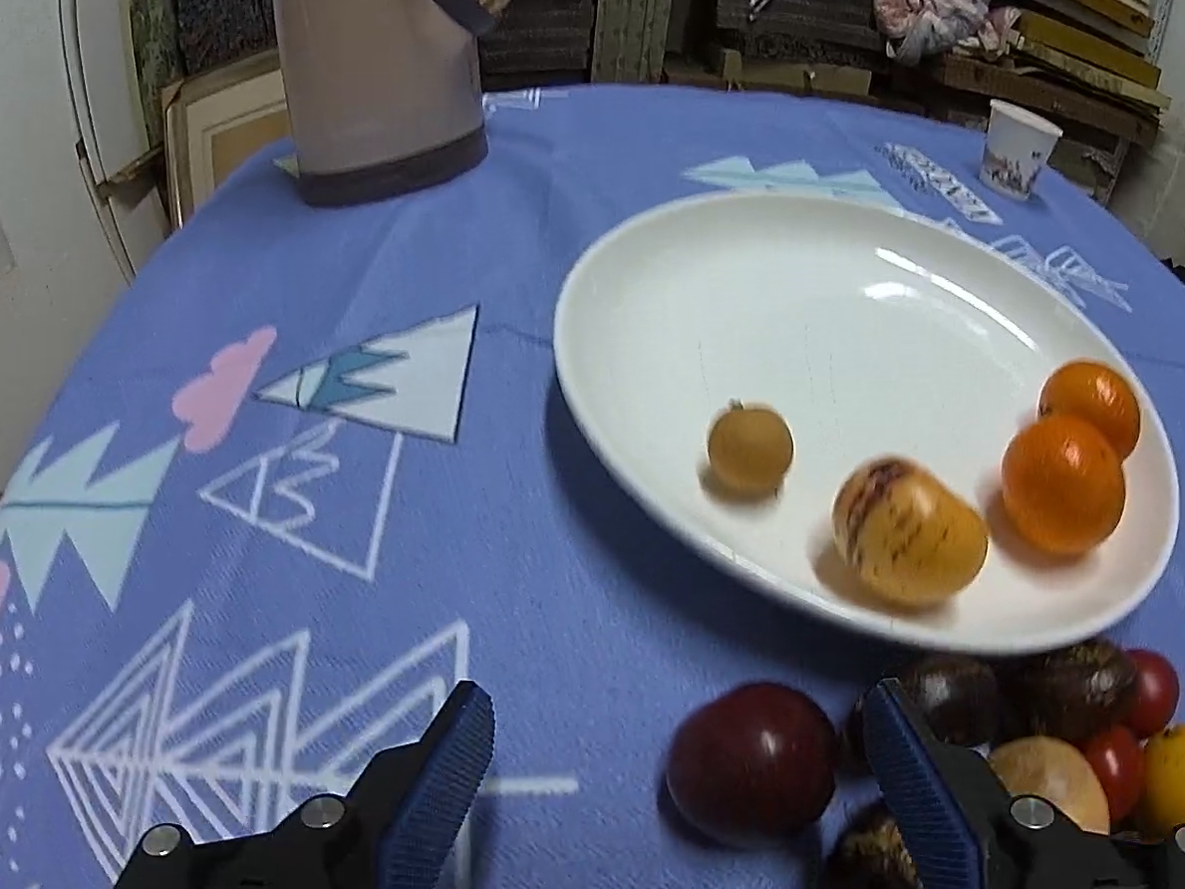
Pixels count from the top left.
Does the white plate located at x=879, y=329 come before or after the image centre in a left-to-right scan? Answer: after
To centre the white plate located at x=879, y=329 by trimming the frame, which side should I trim, left or right? Answer: left
